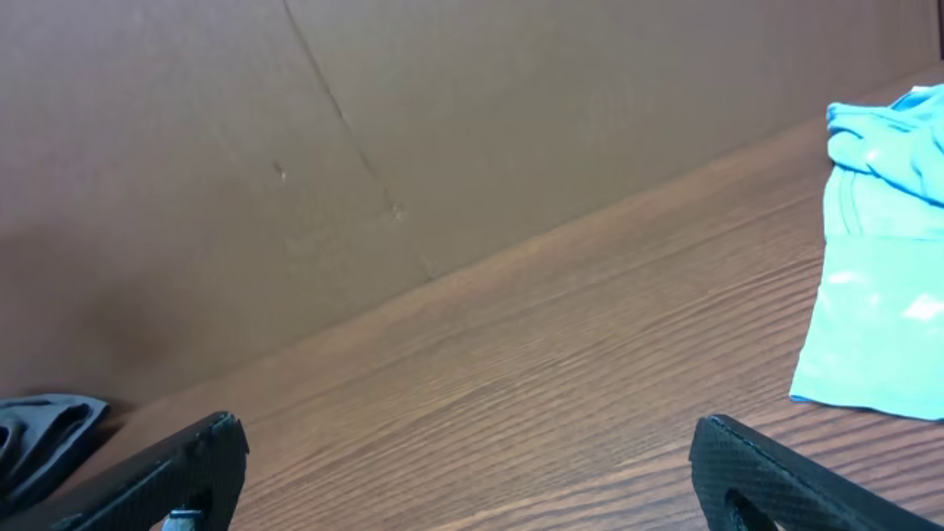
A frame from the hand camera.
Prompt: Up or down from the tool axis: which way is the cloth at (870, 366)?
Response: Down.

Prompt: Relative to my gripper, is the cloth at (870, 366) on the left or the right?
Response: Right.

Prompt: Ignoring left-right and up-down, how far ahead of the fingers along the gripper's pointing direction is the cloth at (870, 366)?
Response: ~0.153 m.

